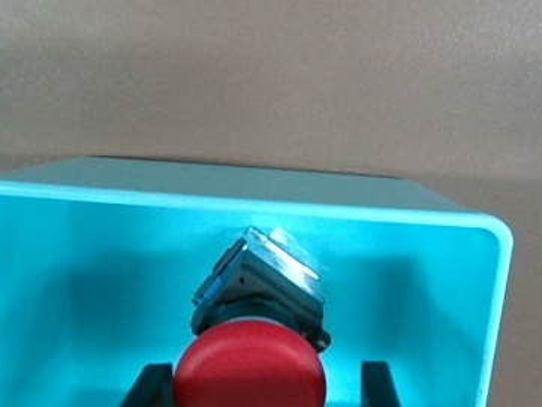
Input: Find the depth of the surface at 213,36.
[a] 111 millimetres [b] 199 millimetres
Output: b
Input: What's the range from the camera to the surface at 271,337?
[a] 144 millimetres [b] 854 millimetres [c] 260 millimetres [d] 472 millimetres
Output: a
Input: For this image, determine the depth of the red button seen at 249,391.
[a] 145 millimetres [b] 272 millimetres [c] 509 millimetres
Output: a
